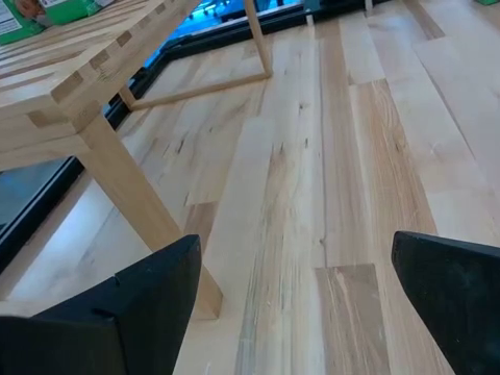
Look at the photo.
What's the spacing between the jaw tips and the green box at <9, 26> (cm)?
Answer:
Approximately 32.3 cm.
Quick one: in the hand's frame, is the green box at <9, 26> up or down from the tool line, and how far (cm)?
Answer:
Up 9.0 cm.
